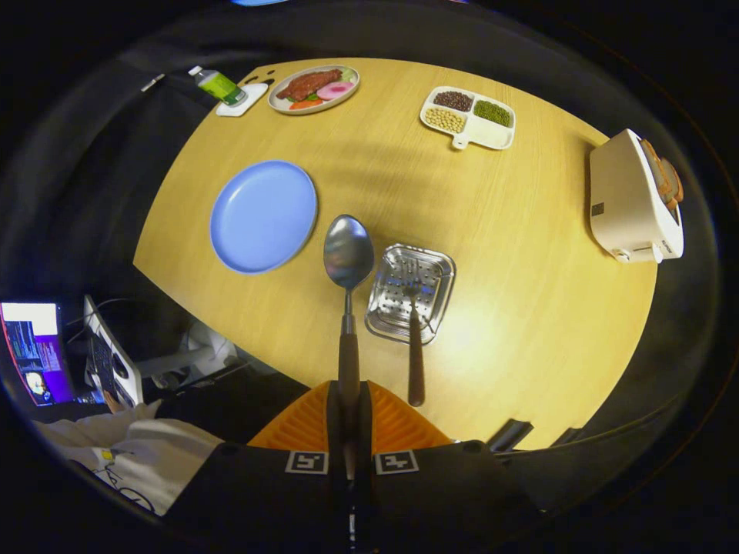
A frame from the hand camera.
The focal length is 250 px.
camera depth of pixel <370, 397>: 117 mm
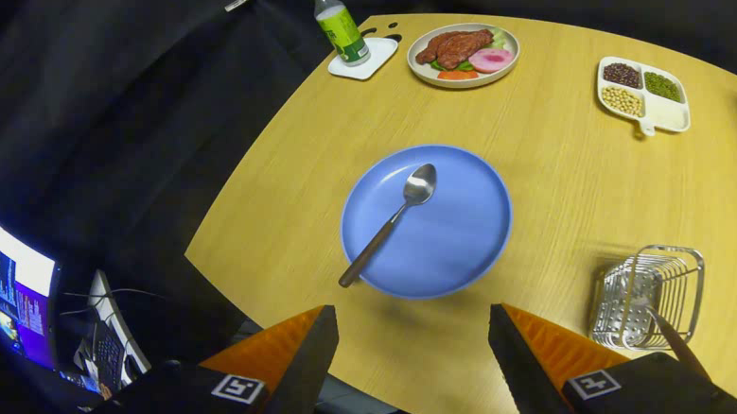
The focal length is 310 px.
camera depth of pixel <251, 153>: 571 mm
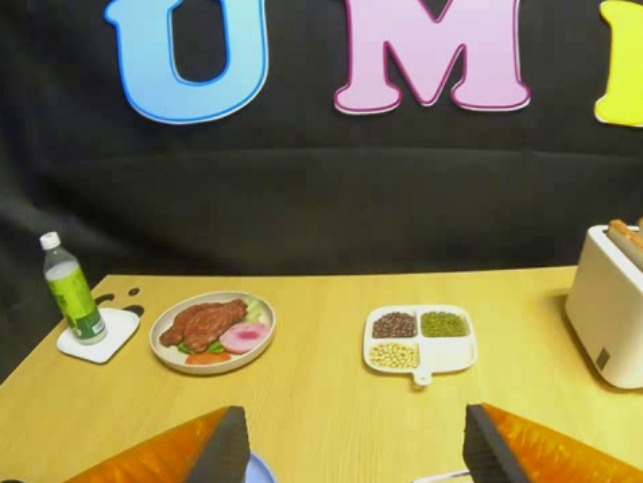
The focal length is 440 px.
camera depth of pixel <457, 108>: 696 mm
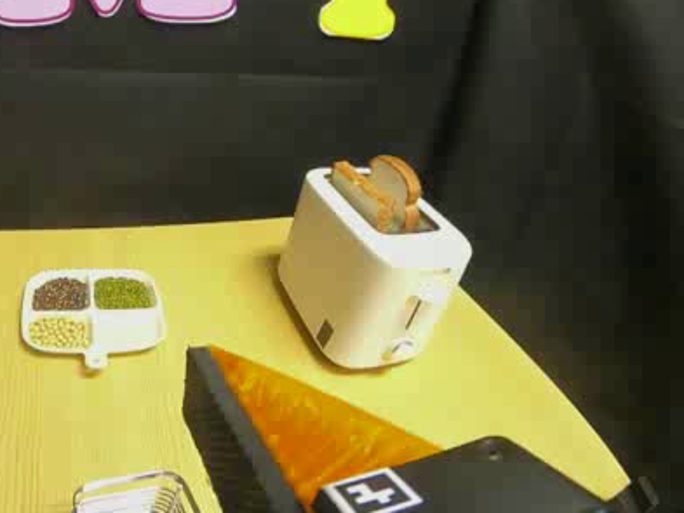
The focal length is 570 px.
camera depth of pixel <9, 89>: 618 mm
